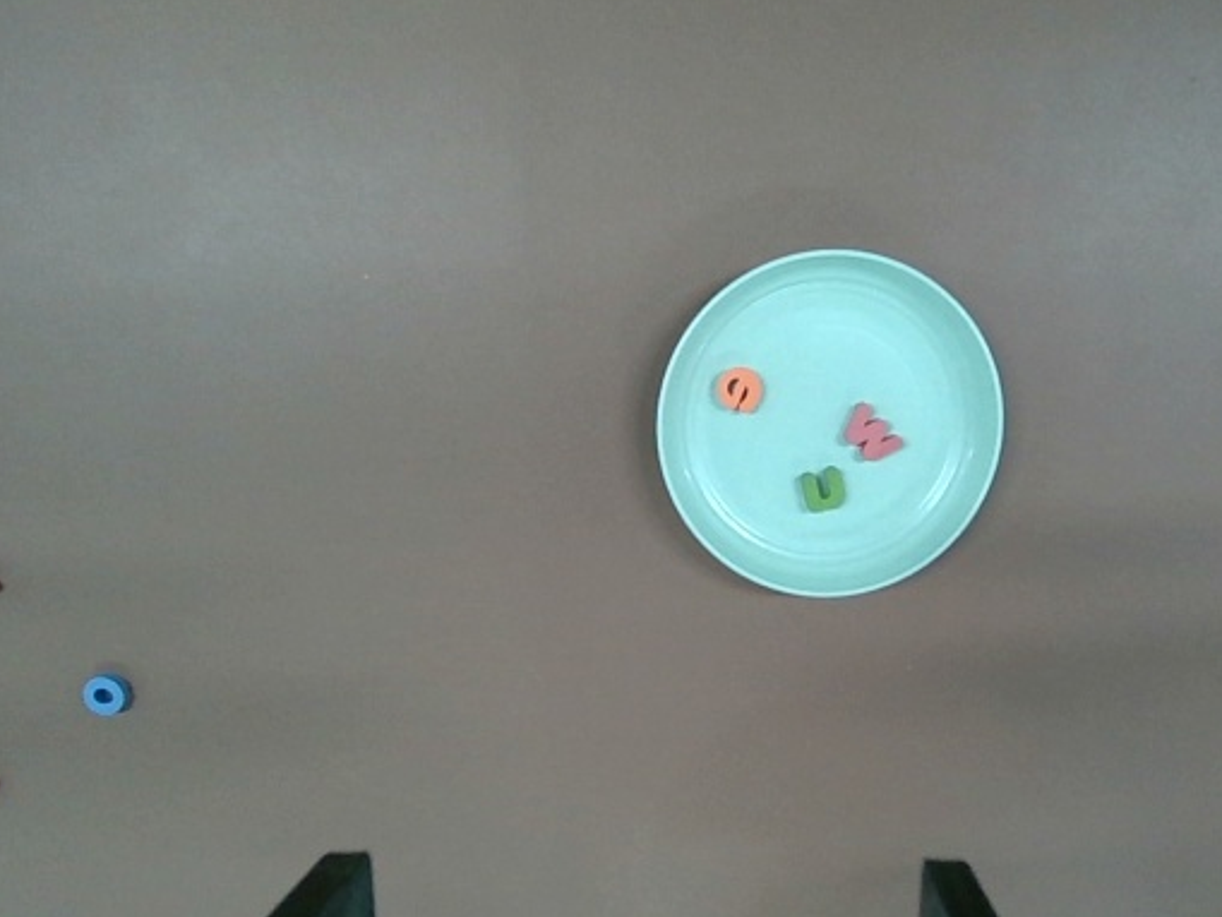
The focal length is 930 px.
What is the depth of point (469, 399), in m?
0.55
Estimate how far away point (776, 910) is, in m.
0.63
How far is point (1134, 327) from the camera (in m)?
0.55
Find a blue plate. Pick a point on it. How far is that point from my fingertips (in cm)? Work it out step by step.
Where the fingertips would meet: pixel (655, 879), depth ~ 16.4 cm
Blue plate: pixel (841, 332), depth ~ 53.5 cm
Ahead = object depth - fingertip depth = 53.5 - 16.4 = 37.1 cm
Right of the fingertips ~ 8.3 cm
Down from the fingertips ~ -18.0 cm
Distance = sqrt(ahead**2 + right**2 + down**2) = sqrt(37.1**2 + 8.3**2 + (-18.0)**2) = 42.1 cm
